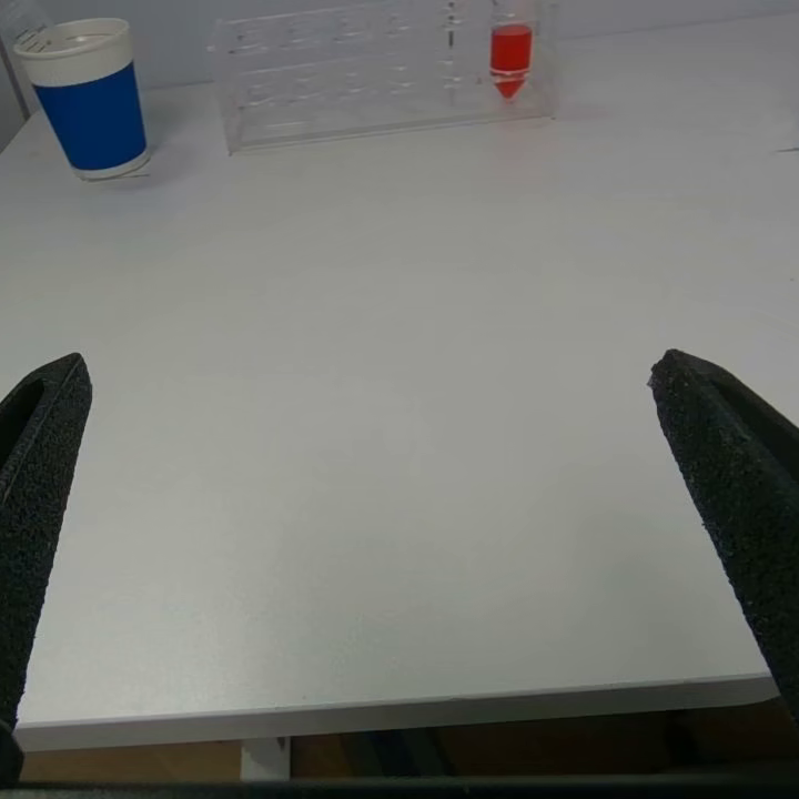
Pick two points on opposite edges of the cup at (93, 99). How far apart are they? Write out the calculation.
True span ≈ 6.6 cm
Endpoints: (43, 107), (137, 93)
Span in the image = √((137 − 43)² + (107 − 93)²) = 95 px
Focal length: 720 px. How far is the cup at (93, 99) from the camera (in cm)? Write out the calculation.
Distance from the camera = focal length × true span / span in the image = 720 × 6.6 / 95 = 50.0 cm
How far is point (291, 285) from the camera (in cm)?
38.9
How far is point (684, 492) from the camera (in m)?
0.26
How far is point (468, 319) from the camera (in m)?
0.35
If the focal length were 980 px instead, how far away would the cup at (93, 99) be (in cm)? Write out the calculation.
Distance from the camera = focal length × true span / span in the image = 980 × 6.6 / 95 = 68.1 cm
